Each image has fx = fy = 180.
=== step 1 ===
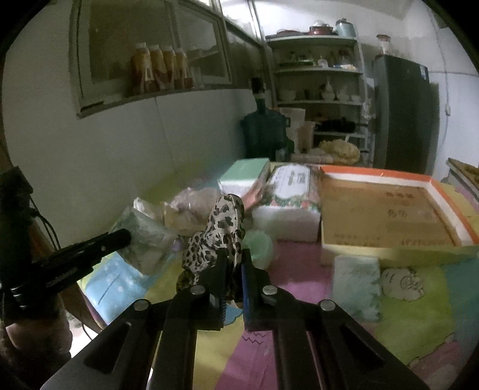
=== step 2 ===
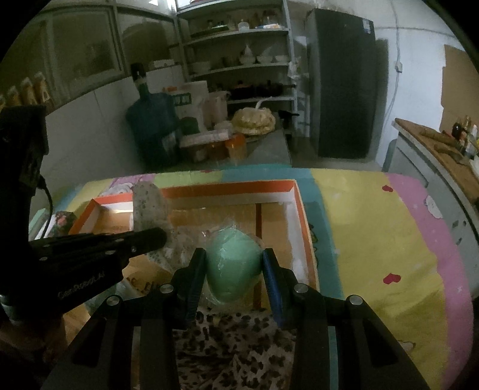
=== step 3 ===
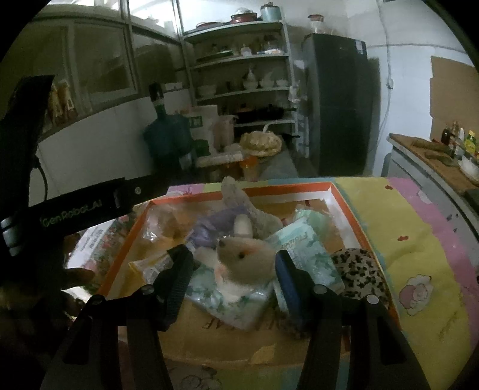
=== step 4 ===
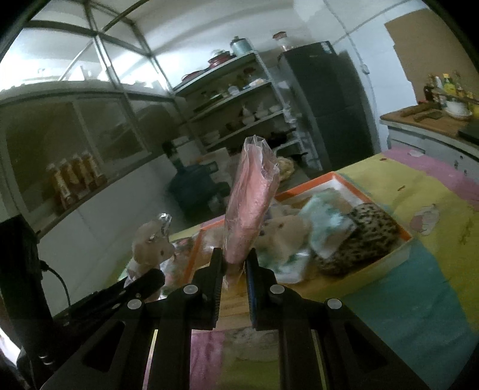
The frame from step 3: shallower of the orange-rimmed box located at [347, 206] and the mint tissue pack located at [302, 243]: mint tissue pack
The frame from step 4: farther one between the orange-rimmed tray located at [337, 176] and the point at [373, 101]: point at [373, 101]
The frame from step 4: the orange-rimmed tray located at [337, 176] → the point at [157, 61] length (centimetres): 266.3
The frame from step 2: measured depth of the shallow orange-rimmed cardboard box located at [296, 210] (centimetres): 17.4
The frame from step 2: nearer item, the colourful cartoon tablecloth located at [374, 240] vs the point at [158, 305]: point at [158, 305]
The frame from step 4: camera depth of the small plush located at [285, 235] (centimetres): 20.1
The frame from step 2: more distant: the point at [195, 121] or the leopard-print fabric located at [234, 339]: point at [195, 121]
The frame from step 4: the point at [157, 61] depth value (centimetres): 174.8
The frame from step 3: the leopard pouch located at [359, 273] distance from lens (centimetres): 13.1
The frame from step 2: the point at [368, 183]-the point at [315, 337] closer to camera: point at [315, 337]
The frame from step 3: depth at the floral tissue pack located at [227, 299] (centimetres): 14.4
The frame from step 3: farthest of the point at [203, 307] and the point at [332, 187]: point at [332, 187]
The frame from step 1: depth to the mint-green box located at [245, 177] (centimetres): 27.2
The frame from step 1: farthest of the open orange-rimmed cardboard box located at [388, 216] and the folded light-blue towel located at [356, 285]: open orange-rimmed cardboard box
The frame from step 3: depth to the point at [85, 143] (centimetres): 49.7
